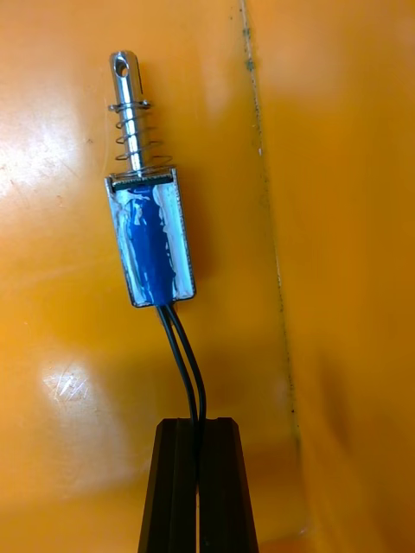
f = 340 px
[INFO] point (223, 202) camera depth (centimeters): 8.8
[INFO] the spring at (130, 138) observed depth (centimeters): 7.1
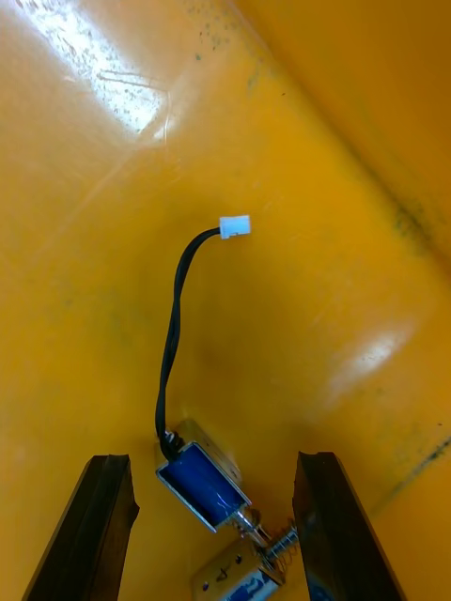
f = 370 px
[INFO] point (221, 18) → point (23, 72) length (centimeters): 5.2
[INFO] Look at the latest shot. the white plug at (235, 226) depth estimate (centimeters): 10.8
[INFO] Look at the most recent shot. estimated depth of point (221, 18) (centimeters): 9.6
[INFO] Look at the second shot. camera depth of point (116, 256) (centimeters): 10.6
